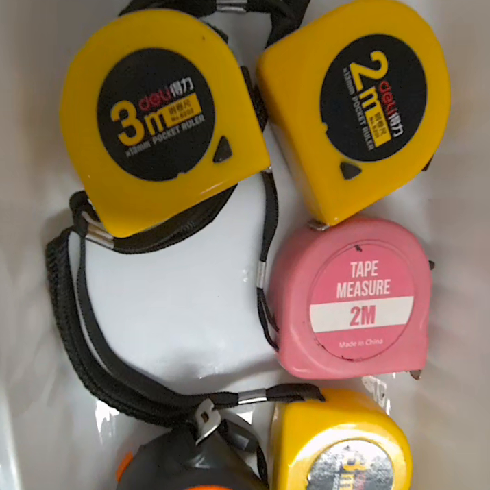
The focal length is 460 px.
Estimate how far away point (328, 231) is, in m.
0.162
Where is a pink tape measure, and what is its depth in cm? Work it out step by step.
Position in the image: (350, 280)
Edges: (269, 301), (430, 295)
Span in the image = sqrt((430 - 269)^2 + (301 - 295)^2) = 161 px
Real span: about 6.1 cm
Depth = focal length * real span / span in the image = 460 * 6.1 / 161 = 17.4 cm
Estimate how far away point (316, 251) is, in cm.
16.2
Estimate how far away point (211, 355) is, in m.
0.186
